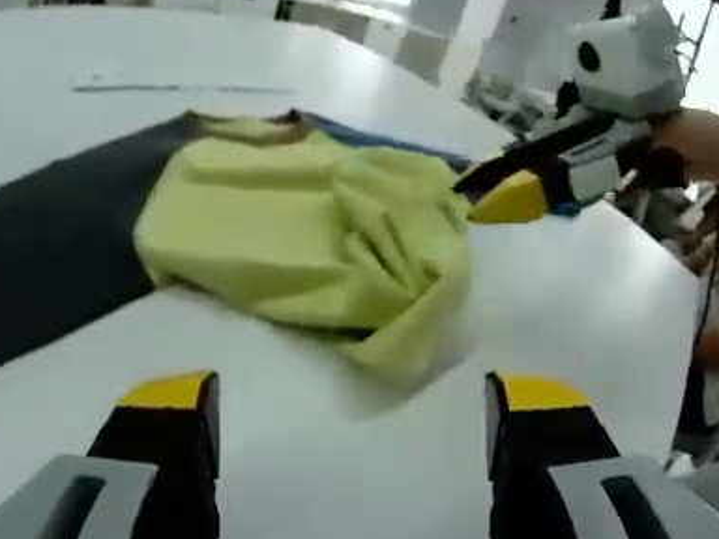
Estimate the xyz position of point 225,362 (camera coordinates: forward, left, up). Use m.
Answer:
(0.173, 0.060, -0.044)

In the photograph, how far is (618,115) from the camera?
0.690 ft

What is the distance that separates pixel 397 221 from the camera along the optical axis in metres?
0.220

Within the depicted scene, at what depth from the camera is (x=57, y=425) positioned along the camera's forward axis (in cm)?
11.5

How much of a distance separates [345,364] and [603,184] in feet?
0.610

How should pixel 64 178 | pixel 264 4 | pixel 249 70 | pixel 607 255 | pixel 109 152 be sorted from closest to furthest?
pixel 64 178
pixel 109 152
pixel 607 255
pixel 249 70
pixel 264 4

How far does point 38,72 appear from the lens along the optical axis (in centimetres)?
30.7

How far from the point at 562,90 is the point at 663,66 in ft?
2.350

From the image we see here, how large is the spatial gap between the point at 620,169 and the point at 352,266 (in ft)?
0.581

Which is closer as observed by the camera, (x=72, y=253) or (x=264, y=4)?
(x=72, y=253)

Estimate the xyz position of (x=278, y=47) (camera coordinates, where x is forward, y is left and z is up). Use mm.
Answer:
(668, 158, 421)

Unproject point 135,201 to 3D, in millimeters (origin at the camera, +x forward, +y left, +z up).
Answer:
(224, 143, 39)

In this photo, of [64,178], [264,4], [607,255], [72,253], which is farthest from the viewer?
[264,4]

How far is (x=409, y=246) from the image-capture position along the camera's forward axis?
8.15 inches

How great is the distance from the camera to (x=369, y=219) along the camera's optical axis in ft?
0.709

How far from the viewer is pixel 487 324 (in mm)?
253

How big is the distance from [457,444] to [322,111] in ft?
1.337

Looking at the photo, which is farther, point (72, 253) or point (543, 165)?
point (543, 165)

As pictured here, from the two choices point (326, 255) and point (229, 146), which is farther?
point (229, 146)

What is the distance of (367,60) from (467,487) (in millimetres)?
864

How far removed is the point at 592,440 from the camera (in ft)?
0.242

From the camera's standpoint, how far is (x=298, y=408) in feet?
0.551

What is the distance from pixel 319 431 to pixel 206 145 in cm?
23.9
